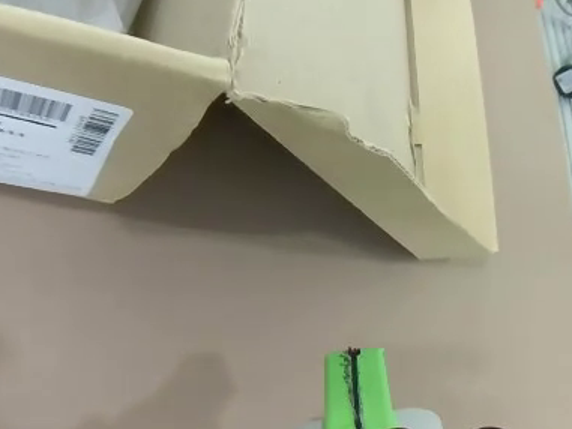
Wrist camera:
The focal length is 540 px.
the spot at pixel (290, 420) depth value (m): 0.240
measured depth of the spot at pixel (213, 267) (m): 0.240
closer one (the spot at pixel (461, 422), the spot at pixel (63, 359)): spot at pixel (63, 359)
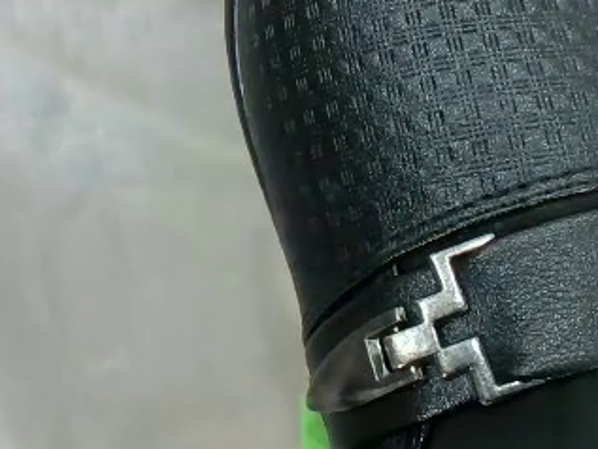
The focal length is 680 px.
the spot at pixel (463, 317) depth value (m): 0.093
measured depth of the spot at pixel (546, 425) (m): 0.088
closer one (the spot at pixel (421, 363), the spot at pixel (25, 149)): spot at pixel (421, 363)
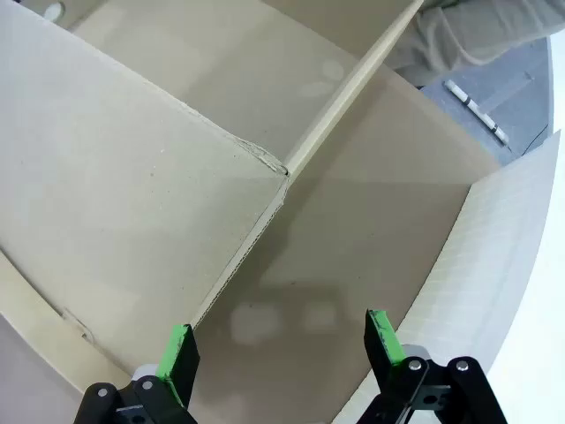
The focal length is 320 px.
the spot at pixel (320, 51) depth value (m): 0.272
measured depth of the spot at pixel (294, 183) (m): 0.264
closer one (the spot at pixel (385, 268), the spot at pixel (555, 202)): spot at pixel (555, 202)
